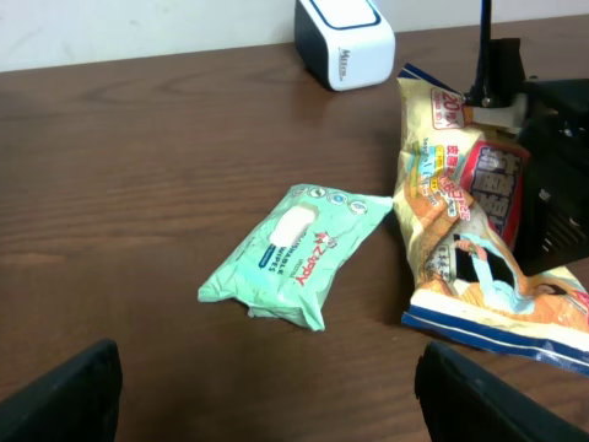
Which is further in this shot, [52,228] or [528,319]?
[52,228]

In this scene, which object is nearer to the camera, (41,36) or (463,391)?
(463,391)

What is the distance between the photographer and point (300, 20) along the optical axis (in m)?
0.484

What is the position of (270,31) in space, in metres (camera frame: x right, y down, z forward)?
(-0.035, -0.269, 0.563)

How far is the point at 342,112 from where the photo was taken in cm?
44.1

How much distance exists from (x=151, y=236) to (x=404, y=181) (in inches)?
7.55

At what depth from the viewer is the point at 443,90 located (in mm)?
294

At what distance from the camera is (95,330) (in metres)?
0.234

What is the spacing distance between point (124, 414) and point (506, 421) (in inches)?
7.74

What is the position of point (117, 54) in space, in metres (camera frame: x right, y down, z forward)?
(-0.238, -0.223, 0.515)

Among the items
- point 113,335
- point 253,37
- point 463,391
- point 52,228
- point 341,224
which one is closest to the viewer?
point 463,391

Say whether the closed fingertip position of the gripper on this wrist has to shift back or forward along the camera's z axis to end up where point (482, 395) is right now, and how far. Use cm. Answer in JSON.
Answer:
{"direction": "back", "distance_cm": 2.4}

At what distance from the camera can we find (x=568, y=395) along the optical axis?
226 millimetres

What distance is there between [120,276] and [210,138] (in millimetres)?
180

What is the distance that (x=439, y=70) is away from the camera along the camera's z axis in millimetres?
531

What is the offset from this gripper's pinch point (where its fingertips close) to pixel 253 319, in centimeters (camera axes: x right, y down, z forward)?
(-1.8, 2.8, 15.2)

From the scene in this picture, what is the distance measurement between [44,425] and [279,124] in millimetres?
378

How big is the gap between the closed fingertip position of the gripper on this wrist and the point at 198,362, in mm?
146

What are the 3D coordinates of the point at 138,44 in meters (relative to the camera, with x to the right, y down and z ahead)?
(-0.209, -0.235, 0.516)

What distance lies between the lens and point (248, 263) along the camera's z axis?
0.256 m

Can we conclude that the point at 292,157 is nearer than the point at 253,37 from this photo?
Yes

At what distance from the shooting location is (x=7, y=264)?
0.265m

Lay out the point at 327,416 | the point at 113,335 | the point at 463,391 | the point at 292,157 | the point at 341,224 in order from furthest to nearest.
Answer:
the point at 292,157 > the point at 341,224 > the point at 113,335 > the point at 327,416 > the point at 463,391

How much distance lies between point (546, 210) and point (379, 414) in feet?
0.478

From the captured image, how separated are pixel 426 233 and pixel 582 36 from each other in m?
0.604

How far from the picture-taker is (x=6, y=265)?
265mm

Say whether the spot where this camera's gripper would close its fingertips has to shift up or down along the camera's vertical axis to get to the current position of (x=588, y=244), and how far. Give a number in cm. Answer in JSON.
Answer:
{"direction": "up", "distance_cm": 2.2}
